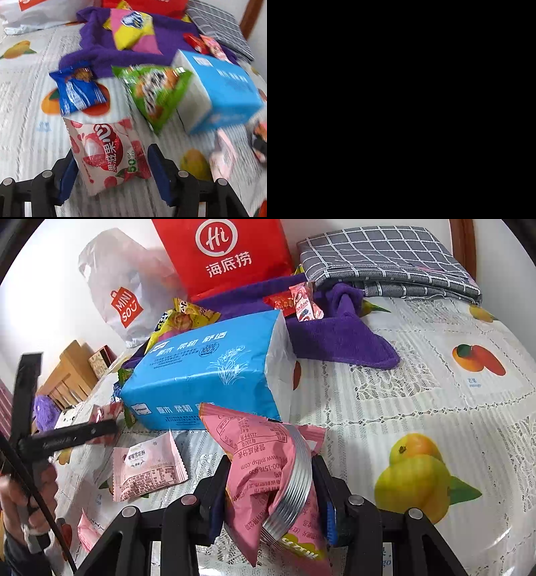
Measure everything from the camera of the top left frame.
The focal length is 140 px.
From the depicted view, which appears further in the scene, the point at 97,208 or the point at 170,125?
the point at 170,125

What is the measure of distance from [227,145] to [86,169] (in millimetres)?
166

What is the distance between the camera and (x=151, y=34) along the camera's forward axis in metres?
0.18

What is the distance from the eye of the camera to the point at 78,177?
0.358ft

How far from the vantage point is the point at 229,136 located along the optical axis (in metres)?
0.17

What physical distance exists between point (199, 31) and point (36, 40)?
401 mm

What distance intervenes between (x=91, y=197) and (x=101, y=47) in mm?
163

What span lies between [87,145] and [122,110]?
7.2cm

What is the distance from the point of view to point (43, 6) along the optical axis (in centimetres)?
19.4

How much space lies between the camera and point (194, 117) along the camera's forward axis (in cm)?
14.5

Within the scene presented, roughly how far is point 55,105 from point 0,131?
7.8 cm

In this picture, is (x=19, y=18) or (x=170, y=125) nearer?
(x=170, y=125)

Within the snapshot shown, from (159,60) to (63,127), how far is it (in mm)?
143

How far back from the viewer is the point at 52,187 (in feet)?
0.20

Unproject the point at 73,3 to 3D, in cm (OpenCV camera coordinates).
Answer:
(-12.2, -23.2, 22.4)

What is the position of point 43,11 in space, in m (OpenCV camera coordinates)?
(-0.184, -0.212, 0.205)

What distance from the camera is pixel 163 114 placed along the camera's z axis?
0.14 metres

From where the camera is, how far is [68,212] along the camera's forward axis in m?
0.09

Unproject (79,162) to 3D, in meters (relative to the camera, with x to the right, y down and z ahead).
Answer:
(-0.036, 0.037, 0.085)

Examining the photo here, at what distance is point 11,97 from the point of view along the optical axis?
13.3 cm

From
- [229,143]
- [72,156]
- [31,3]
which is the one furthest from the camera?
[31,3]

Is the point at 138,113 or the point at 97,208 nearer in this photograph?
the point at 97,208

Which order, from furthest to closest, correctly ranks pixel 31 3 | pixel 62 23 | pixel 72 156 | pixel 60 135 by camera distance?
1. pixel 62 23
2. pixel 31 3
3. pixel 60 135
4. pixel 72 156
